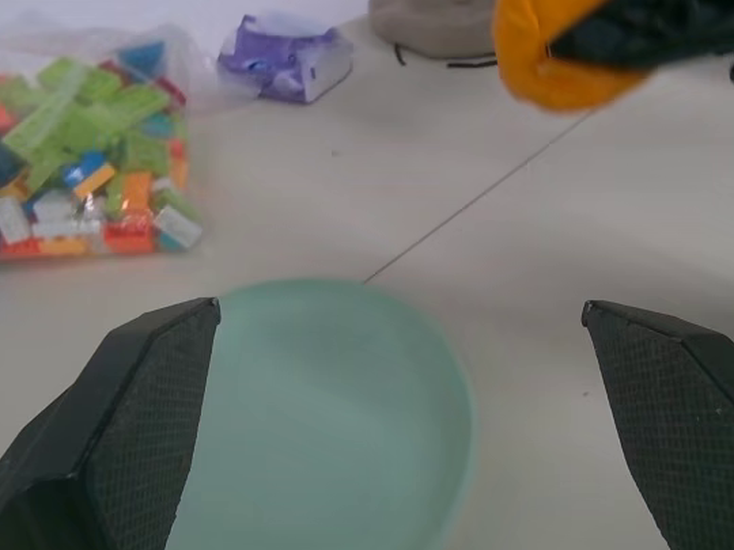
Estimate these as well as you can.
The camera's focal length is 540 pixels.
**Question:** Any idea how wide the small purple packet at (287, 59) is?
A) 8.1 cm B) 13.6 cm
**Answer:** B

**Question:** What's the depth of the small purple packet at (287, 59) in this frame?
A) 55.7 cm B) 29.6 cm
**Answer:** A

